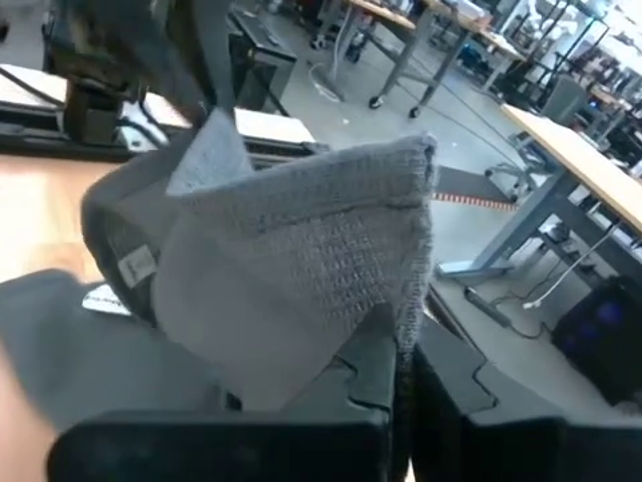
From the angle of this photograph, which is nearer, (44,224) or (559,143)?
(44,224)

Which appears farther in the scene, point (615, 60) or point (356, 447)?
point (615, 60)

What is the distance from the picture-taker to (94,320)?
37.2cm

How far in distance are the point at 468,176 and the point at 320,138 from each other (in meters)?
1.431

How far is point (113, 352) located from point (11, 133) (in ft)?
0.847

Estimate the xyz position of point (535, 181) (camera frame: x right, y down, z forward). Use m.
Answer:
(1.886, -0.522, 3.661)

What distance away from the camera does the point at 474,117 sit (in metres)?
4.757

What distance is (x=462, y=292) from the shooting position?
2183 mm

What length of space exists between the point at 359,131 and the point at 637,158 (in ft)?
5.688

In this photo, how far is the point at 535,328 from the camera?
2.234 m

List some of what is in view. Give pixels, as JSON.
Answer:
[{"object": "small white tag", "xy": [133, 268]}, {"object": "fabric", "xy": [325, 241]}]

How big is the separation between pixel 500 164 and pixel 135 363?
4.159 metres

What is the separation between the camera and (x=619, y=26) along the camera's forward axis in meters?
4.008

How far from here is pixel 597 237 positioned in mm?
2312

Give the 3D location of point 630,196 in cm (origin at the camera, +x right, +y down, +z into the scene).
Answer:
(134.5, -19.5, 177.0)

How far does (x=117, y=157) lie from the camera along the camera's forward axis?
518 millimetres

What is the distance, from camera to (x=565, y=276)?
96.72 inches

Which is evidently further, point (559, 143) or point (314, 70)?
point (314, 70)
